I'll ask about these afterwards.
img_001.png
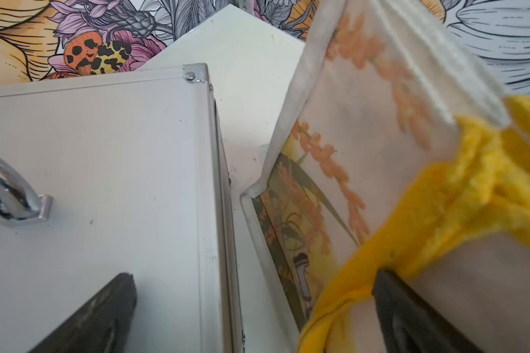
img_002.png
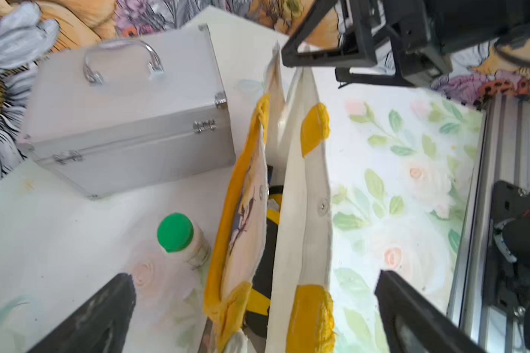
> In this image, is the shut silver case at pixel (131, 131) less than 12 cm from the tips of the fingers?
nope
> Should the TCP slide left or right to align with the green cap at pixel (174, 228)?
left
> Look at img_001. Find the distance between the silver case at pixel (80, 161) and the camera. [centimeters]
13.3 cm
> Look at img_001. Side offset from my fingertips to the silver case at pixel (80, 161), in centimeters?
left 9.3 cm
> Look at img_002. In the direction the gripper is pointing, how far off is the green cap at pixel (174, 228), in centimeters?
16.0 cm
